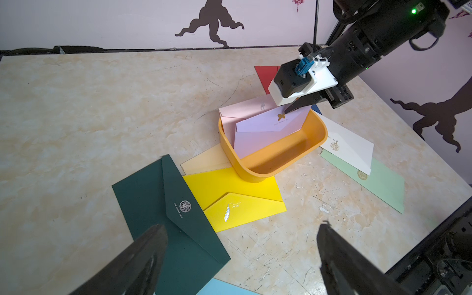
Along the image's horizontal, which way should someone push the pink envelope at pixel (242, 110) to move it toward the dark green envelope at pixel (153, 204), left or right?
left
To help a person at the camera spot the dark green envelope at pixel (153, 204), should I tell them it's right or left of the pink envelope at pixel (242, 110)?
left
